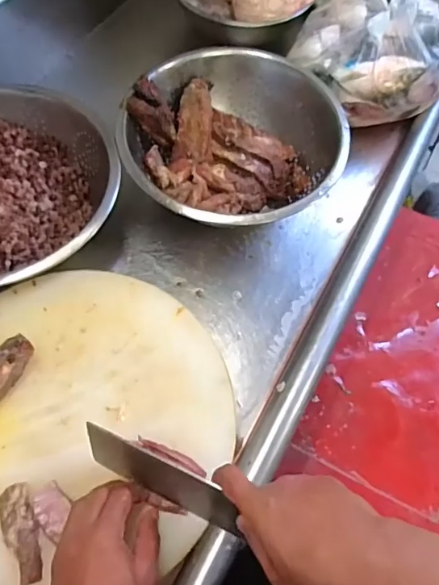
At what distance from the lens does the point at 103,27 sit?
3.102ft

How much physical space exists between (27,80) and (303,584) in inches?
34.50

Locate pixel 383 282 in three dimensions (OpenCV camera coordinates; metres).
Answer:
(0.359, -0.024, 1.063)

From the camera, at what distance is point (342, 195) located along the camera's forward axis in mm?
837

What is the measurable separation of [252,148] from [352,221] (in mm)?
204

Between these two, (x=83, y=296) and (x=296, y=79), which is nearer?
(x=83, y=296)

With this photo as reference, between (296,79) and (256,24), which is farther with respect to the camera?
(256,24)

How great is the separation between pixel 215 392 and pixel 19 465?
8.92 inches

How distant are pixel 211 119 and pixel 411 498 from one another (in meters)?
0.743

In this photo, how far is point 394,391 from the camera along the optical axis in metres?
0.962

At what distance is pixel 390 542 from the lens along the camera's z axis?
36.0 cm

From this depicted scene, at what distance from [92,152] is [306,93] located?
0.348m

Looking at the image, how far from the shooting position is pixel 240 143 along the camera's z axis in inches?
30.00

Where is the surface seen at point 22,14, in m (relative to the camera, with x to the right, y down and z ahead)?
(-0.338, -0.476, 0.800)

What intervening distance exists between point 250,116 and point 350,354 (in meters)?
0.501

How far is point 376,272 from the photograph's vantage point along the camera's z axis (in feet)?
3.518

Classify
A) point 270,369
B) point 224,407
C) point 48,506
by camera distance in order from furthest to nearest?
point 270,369 → point 224,407 → point 48,506

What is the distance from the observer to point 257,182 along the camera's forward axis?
0.745 m

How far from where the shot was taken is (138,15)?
1002 millimetres

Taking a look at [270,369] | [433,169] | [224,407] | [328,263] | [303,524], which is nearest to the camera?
[303,524]

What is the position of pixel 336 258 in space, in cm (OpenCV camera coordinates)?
(18.4, -5.4, 75.9)

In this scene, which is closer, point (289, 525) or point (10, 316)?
point (289, 525)

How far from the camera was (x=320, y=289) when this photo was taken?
73.8 cm
